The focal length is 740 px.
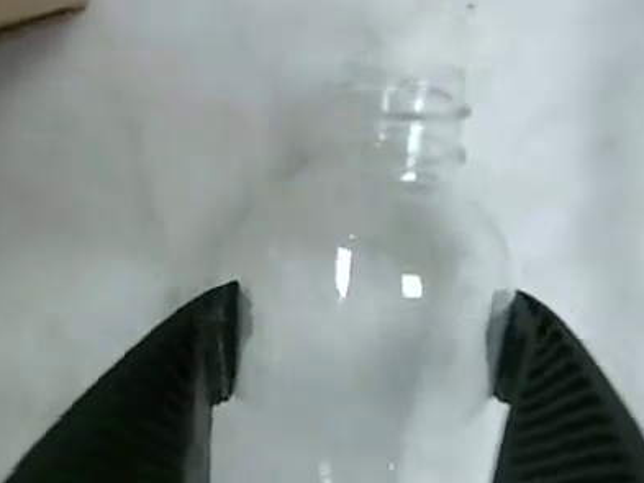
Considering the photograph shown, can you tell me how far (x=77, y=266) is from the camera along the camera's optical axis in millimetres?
151

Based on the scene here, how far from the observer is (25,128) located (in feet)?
0.467

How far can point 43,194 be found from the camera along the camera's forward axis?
0.146m

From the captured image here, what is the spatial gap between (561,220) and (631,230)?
0.044 ft

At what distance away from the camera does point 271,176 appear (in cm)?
14.2

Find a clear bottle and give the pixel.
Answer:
(384, 316)

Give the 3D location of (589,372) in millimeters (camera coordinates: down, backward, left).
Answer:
(20, -110, -40)

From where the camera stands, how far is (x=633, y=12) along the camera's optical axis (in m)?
0.128

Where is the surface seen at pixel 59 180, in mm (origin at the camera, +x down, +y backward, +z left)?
(-12, -145, 51)

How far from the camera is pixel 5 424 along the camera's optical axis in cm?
16.4

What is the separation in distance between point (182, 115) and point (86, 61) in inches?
0.78

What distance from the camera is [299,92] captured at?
0.137 meters

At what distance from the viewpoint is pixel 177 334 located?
0.401 ft

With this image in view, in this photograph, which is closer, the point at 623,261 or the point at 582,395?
the point at 582,395

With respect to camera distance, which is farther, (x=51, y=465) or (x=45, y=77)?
(x=45, y=77)

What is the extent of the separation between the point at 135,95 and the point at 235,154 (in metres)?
0.021

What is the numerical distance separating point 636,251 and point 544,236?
18mm
